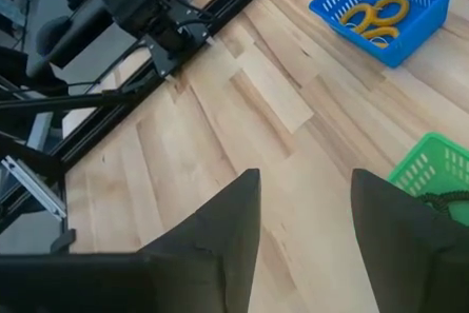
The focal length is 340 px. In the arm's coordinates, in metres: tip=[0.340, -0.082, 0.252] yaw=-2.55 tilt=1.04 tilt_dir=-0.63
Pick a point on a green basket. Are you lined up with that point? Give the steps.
Green basket: at (440, 169)
Where the gripper would land if lowered straight down: (438, 289)
Offset right in the picture ~ 0.029 m
Offset up in the picture ~ 0.103 m
Picture right, in the arm's axes = (cos(yaw), sin(yaw)) = (cos(-2.55), sin(-2.55)) = (-0.830, -0.558)
Picture up, in the arm's axes = (-sin(yaw), cos(yaw)) = (0.558, -0.830)
Move = offset right * picture right + offset up * picture up = 0.029 * (-0.830, -0.558) + 0.103 * (0.558, -0.830) = (0.033, -0.102) m
Goal = tip + move = (0.340, -0.082) + (0.033, -0.102) = (0.373, -0.184) m
Distance to move = sqrt(0.033**2 + (-0.102)**2) = 0.107 m
Lined up (within 0.02 m)? 0.107 >= 0.02, so no
